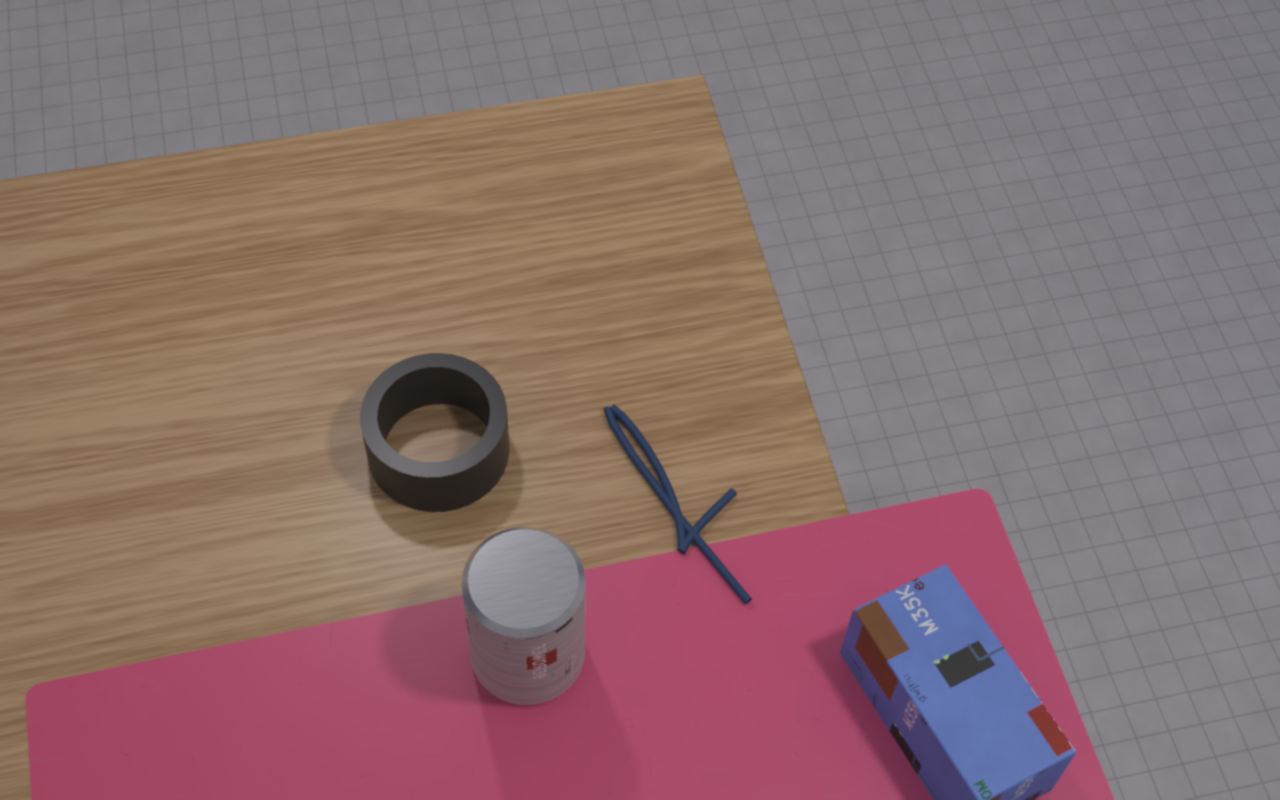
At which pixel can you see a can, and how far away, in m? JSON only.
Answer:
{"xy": [525, 614], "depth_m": 1.020}

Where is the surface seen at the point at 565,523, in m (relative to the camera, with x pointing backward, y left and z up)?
(-1.179, 0.051, -0.084)

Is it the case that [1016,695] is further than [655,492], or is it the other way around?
[655,492]

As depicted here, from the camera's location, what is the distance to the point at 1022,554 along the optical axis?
2.000 m

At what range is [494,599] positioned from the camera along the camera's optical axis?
102.4cm

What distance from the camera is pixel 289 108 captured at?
91.81 inches

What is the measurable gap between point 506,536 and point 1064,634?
3.525ft

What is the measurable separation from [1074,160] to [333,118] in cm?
99.8

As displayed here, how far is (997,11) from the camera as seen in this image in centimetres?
246.9

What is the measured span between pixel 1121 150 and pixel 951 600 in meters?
1.413

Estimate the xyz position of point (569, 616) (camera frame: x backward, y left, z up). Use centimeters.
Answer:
(-102.4, 4.2, -12.8)

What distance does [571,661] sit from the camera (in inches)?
42.46

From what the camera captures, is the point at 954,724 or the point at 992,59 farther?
the point at 992,59

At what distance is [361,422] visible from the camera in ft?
3.808

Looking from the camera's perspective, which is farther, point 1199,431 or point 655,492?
point 1199,431

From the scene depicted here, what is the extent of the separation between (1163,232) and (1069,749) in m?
1.372

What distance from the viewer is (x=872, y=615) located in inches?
42.26

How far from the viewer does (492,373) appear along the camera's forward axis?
4.076 feet
